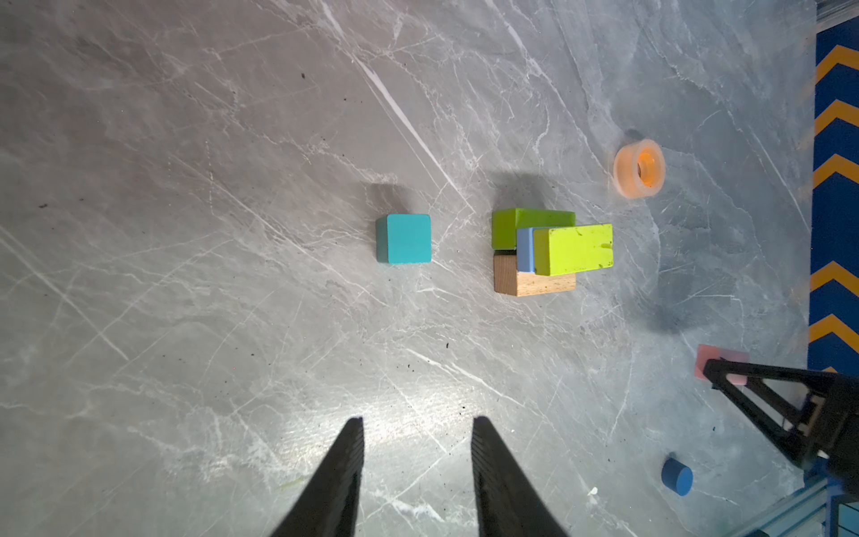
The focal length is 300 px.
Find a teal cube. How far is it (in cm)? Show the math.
Position in the image: (403, 238)
Edges: (403, 214), (403, 264)
Apparent size = 264 - 214 = 50 px
True size ≈ 3.0 cm
Distance from the camera = focal length × true size / apparent size = 300 × 3.0 / 50 = 18.0 cm
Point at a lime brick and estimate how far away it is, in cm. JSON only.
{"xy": [574, 249], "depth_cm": 20.5}
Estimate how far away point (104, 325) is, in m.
0.16
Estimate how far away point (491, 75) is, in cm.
24.8
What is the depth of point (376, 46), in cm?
21.3
